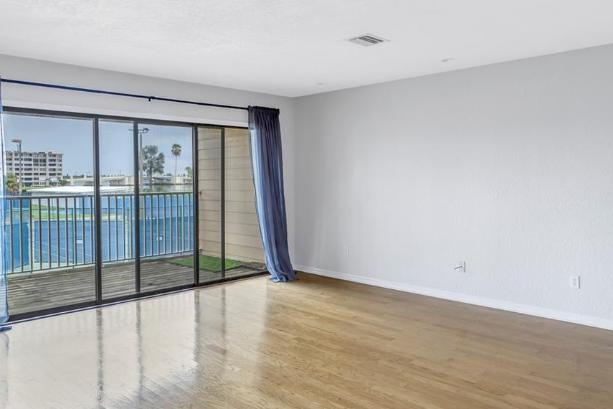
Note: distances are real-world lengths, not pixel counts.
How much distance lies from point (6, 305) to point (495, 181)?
16.0 feet

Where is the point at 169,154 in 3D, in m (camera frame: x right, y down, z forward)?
(-1.66, -0.61, 5.85)

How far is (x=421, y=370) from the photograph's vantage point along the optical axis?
3471 millimetres

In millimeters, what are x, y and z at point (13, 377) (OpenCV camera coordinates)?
(-2019, 1182, 3328)

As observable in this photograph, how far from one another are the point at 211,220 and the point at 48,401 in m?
3.53

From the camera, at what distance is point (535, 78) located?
15.7 feet

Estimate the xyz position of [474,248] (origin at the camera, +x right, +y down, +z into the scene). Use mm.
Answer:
(1803, 472, 5284)

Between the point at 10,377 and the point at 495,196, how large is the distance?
456 centimetres

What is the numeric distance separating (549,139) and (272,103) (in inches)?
143

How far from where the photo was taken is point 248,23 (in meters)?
3.58

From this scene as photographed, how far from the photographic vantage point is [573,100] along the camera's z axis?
456cm

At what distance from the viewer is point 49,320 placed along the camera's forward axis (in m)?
4.64

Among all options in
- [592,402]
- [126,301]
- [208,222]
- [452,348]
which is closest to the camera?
[592,402]

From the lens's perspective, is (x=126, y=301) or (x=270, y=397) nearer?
(x=270, y=397)

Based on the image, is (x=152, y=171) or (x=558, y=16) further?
(x=152, y=171)

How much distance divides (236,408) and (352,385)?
2.60 ft

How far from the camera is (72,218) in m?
6.19

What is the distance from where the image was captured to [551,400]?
9.91 ft

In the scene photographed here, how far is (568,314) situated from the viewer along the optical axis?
15.3 ft

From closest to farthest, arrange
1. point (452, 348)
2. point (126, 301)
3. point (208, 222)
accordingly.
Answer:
point (452, 348) → point (126, 301) → point (208, 222)

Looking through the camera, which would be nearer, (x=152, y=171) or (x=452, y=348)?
(x=452, y=348)

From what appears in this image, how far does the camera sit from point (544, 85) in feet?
15.5

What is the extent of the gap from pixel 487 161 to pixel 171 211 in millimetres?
3817
